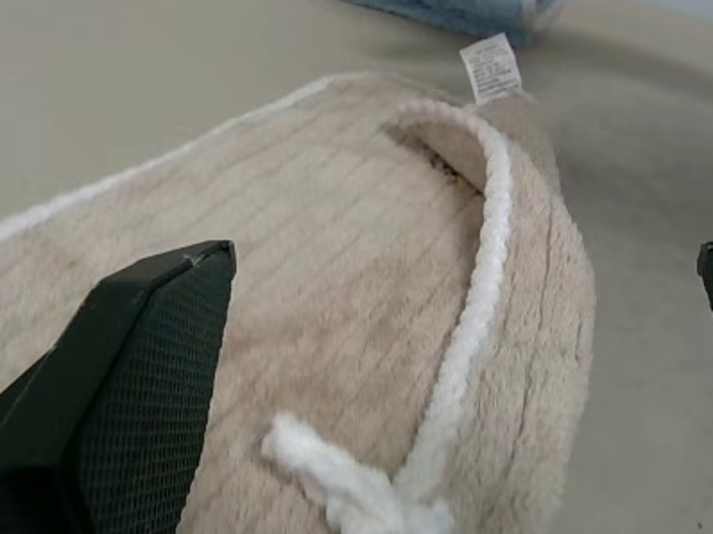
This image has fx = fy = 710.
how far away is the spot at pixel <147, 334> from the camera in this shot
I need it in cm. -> Looks like 7.5 centimeters.
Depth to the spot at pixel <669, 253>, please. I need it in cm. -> 28.8 centimeters or so.
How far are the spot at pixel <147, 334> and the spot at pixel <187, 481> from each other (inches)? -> That's roughly 0.8 inches.
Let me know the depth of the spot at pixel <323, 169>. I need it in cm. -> Close to 29.3 centimeters.
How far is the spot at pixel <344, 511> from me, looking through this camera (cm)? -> 15.5 centimeters or so.
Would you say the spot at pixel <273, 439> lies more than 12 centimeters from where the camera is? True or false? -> True.
